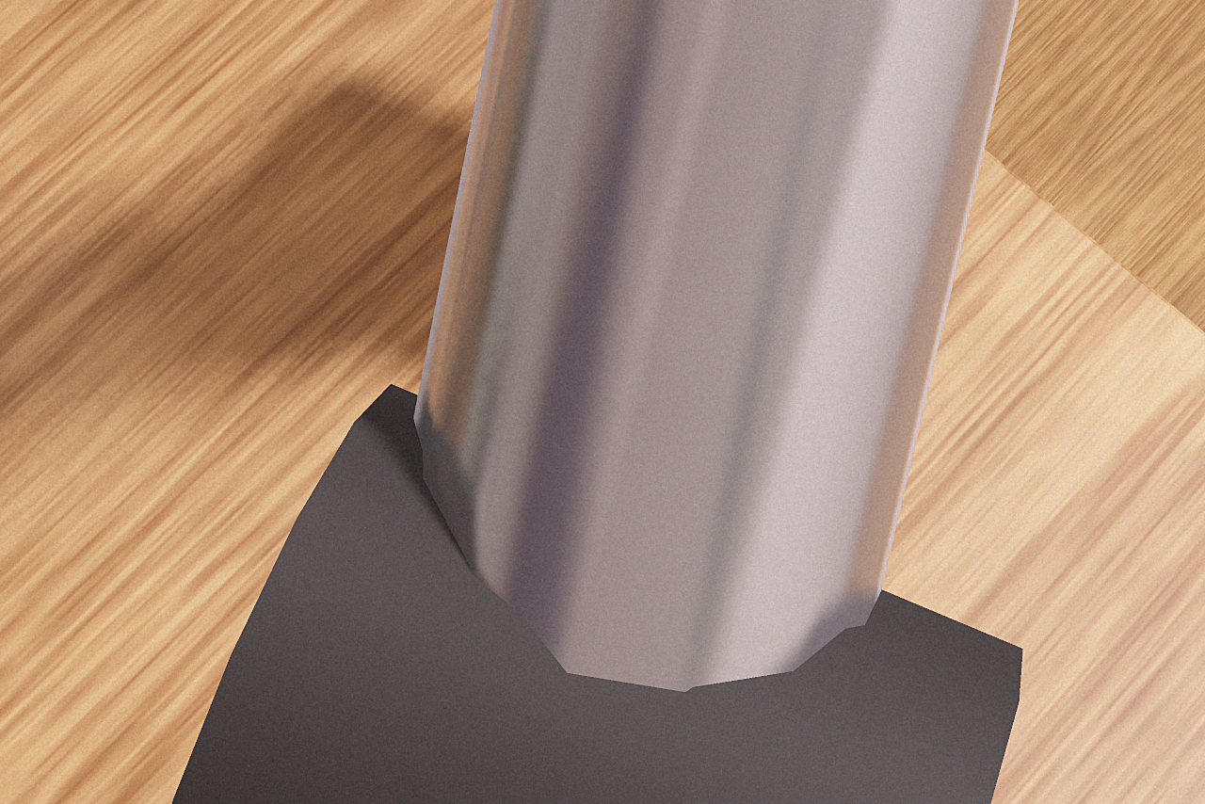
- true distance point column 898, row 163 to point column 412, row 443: 2.7 inches.
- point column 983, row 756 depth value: 12.3 inches.
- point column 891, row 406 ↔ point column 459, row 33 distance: 22.8 inches.
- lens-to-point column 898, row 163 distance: 11.9 inches.
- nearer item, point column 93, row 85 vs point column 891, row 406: Point column 891, row 406.
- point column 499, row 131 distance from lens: 12.3 inches.
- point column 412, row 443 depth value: 12.8 inches.
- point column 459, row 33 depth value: 34.5 inches.
